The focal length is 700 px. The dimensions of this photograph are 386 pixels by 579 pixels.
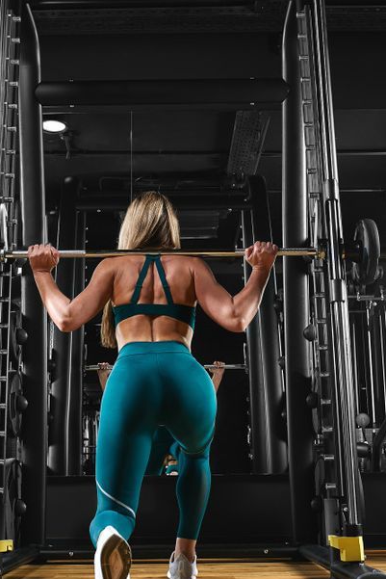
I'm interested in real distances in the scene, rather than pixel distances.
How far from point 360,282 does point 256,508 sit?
136 centimetres

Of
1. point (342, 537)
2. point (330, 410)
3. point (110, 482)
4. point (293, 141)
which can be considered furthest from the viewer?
point (293, 141)

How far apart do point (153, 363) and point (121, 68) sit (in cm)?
285

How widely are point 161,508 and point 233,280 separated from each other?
3250 millimetres

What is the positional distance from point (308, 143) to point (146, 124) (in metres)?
2.24

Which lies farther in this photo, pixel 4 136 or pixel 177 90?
pixel 177 90

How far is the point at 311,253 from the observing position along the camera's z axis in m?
2.79

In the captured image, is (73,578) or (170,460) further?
(170,460)

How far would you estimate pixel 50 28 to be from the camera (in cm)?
447

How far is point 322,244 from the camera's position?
9.28 feet

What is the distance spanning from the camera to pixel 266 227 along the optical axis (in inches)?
204

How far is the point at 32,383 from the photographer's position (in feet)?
10.8

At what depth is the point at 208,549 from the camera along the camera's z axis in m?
3.19

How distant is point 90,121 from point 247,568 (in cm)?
336

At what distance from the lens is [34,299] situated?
338 centimetres

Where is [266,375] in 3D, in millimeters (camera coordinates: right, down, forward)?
(483, 566, 4654)

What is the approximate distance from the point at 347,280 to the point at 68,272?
2.13 metres

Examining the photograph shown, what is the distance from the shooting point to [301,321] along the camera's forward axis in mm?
3414

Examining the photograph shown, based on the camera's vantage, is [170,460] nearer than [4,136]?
No

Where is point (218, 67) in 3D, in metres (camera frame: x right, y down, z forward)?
(0.16, -1.41, 4.51)

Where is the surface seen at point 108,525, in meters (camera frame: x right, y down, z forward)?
(-0.24, 0.66, 1.96)

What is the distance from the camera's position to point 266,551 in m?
3.13

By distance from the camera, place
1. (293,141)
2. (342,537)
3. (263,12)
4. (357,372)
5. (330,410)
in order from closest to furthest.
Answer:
(342,537)
(330,410)
(293,141)
(263,12)
(357,372)
